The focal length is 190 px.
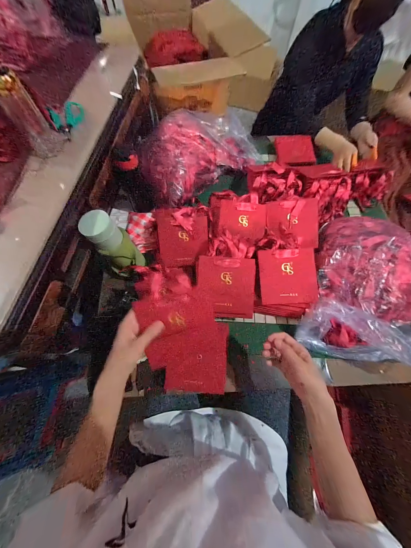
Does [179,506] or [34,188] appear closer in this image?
[179,506]

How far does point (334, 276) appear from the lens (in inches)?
19.50

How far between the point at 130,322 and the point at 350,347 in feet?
1.736

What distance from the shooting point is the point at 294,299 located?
1.617 ft

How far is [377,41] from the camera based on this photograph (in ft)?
2.371

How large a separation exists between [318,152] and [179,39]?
91.6 cm

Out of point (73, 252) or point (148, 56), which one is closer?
point (73, 252)

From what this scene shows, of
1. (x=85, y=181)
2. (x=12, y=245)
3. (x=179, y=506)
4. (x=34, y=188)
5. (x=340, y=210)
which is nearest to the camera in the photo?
(x=179, y=506)

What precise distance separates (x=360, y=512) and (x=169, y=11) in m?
2.023

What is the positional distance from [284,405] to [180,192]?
69.7 centimetres

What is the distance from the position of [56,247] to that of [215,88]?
98.3 centimetres

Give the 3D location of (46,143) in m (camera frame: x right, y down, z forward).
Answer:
(-0.340, -0.278, 0.416)

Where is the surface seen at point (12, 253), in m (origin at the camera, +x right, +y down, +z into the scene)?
(-0.333, -0.035, 0.334)

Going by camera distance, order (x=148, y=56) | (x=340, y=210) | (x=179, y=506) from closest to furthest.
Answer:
1. (x=179, y=506)
2. (x=340, y=210)
3. (x=148, y=56)

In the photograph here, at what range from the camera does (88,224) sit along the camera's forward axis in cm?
40.8

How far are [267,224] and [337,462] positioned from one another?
51.8 cm

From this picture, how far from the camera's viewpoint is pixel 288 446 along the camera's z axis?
0.517 m

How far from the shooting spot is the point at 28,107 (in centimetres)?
36.8

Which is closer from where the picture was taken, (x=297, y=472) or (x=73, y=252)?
(x=73, y=252)

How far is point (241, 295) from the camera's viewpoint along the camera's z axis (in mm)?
512

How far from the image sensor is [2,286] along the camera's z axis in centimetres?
31.3

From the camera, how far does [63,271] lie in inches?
15.60

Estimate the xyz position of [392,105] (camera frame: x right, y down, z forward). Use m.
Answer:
(0.806, -0.726, 0.839)
